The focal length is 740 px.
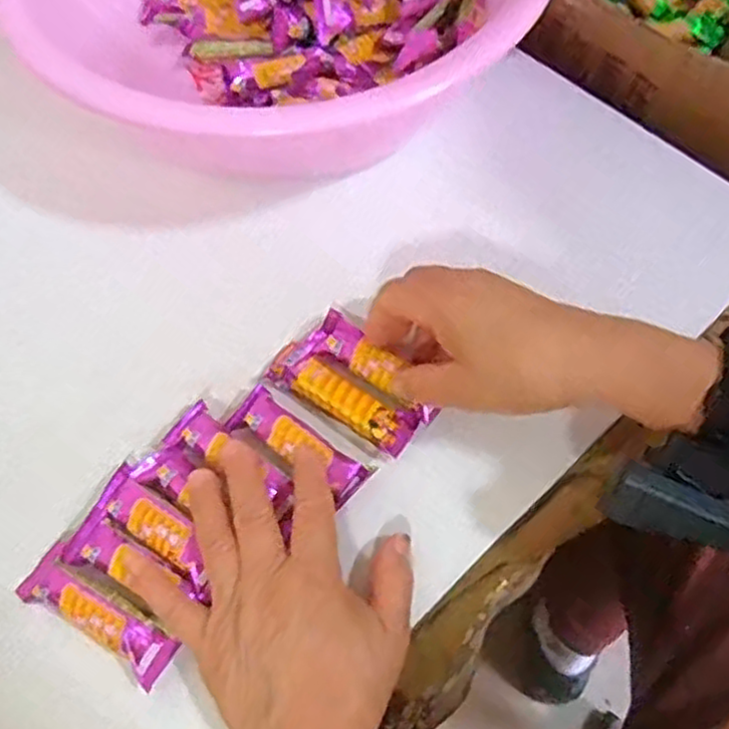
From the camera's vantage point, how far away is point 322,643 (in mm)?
329

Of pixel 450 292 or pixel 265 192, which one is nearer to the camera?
pixel 450 292

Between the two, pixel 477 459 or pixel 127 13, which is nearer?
pixel 477 459

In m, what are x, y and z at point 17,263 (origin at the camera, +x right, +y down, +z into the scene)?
(-0.225, -0.065, 0.476)

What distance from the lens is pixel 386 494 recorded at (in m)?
0.40

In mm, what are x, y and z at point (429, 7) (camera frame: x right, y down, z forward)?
(43, -240, 516)

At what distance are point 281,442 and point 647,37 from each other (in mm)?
358

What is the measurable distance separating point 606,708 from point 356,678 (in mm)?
612

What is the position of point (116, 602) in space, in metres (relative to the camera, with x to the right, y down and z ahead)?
(-0.125, 0.120, 0.360)

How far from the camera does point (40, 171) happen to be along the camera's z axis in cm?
50.0

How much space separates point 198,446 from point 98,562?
7.9cm

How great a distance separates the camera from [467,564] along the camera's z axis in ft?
1.26

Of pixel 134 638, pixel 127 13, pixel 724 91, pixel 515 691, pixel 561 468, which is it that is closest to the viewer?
pixel 134 638

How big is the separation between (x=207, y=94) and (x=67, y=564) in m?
0.35

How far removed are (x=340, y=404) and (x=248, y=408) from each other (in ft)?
0.17

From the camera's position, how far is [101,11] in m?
0.56

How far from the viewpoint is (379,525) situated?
39.3 cm

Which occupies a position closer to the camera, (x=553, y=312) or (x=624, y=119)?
(x=553, y=312)

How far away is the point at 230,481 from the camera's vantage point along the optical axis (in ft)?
1.23

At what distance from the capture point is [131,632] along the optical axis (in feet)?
1.16

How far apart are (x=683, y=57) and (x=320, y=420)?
0.33m

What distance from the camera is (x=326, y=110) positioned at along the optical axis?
0.41 meters

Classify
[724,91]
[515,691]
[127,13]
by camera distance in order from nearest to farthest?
[724,91], [127,13], [515,691]
